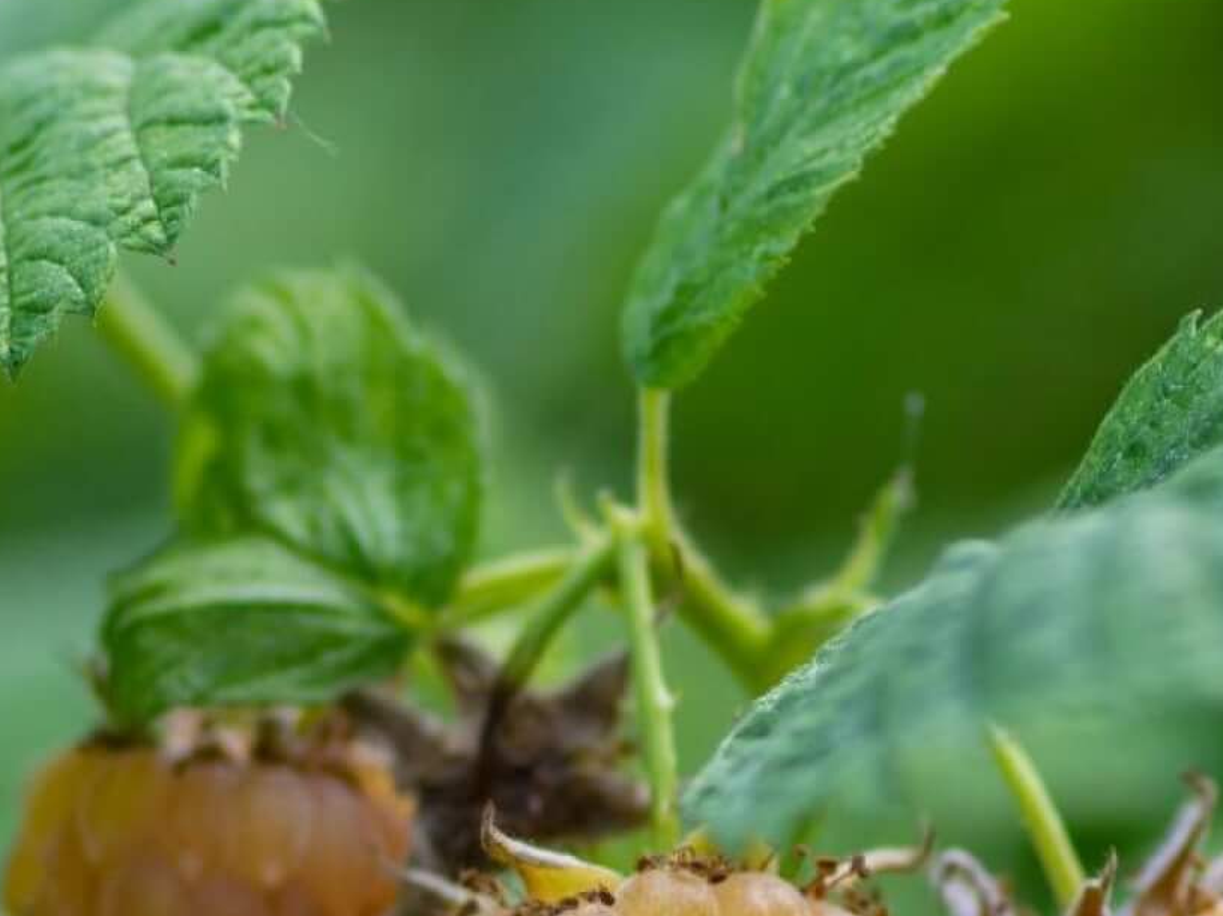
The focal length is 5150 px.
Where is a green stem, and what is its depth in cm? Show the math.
Position in the image: (649, 688)
Endpoints: (627, 520), (667, 846)
Apparent span = sqrt((667 - 627)^2 + (846 - 520)^2) = 328 px
Real span ≈ 1.1 cm
Depth = focal length * real span / apparent span = 5150 * 1.1 / 328 = 17.3 cm
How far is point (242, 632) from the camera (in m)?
0.18
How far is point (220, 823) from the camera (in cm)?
18.3
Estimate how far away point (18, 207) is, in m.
0.18
